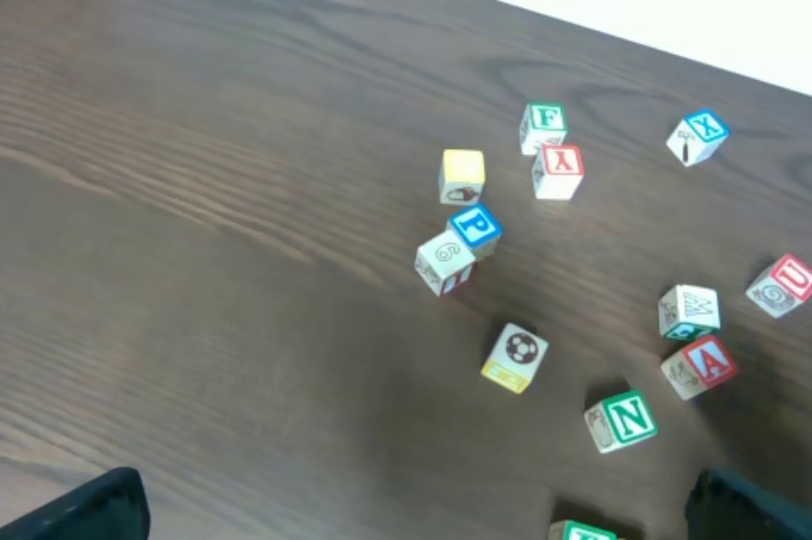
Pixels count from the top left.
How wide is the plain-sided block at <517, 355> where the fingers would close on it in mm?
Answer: 29 millimeters.
